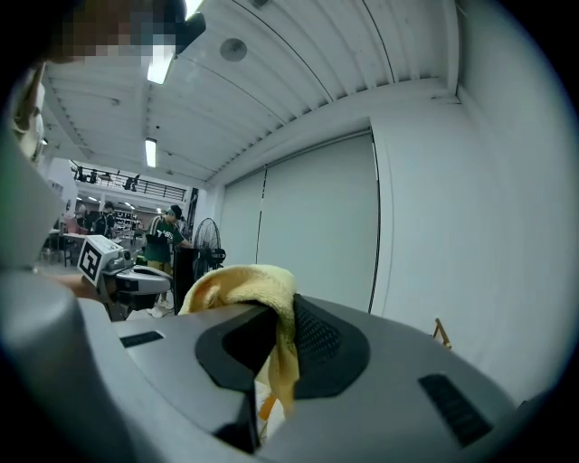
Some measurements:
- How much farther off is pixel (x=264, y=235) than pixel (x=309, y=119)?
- 0.65m
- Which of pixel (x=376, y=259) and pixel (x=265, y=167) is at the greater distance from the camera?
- pixel (x=265, y=167)
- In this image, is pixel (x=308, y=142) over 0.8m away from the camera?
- yes
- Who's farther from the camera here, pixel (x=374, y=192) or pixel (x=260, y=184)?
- pixel (x=260, y=184)
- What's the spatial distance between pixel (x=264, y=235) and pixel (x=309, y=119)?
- 1.77m
